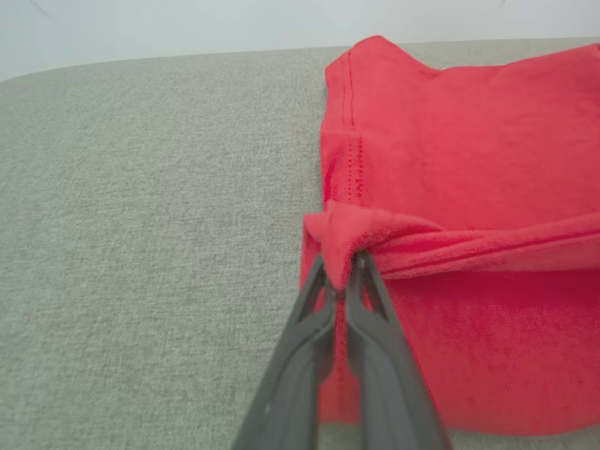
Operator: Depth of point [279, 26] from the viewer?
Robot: Roughly 0.535 m from the viewpoint.
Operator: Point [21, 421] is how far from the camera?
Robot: Point [21, 421] sits about 0.130 m away.
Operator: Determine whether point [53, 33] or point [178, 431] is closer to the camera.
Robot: Point [178, 431] is closest.
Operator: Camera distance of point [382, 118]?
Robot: 0.213 m, roughly.
